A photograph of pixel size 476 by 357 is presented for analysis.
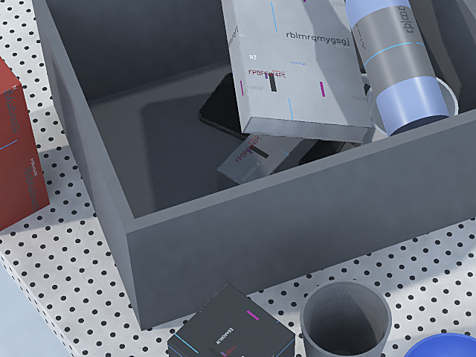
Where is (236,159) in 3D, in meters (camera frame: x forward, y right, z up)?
(1.317, -0.002, 0.019)

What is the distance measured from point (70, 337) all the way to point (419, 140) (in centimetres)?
38.1

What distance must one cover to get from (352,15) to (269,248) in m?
0.23

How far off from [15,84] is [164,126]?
0.25m

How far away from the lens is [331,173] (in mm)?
1160

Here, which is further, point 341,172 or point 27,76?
point 27,76

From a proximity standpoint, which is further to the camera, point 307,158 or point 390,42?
point 307,158

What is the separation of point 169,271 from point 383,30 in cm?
29.9

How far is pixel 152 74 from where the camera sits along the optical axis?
1419 millimetres

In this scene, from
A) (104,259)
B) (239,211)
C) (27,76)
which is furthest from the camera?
(27,76)

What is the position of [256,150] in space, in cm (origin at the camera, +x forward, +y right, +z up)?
(132.3, 1.8, 2.8)

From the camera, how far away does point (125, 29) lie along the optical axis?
53.10 inches

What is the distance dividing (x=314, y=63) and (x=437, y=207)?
0.19 metres

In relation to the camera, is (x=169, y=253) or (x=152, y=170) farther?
(x=152, y=170)

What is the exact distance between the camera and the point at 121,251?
3.924 ft

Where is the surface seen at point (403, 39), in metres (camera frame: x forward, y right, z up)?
(1.212, 0.154, 0.129)

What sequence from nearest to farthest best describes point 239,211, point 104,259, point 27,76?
point 239,211 → point 104,259 → point 27,76

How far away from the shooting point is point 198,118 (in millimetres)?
1399

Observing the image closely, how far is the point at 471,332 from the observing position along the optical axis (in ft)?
4.08

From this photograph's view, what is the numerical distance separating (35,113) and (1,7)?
166mm

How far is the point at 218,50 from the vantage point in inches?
56.30

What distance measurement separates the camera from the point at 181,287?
47.89 inches

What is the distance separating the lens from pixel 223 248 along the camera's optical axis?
119.0cm
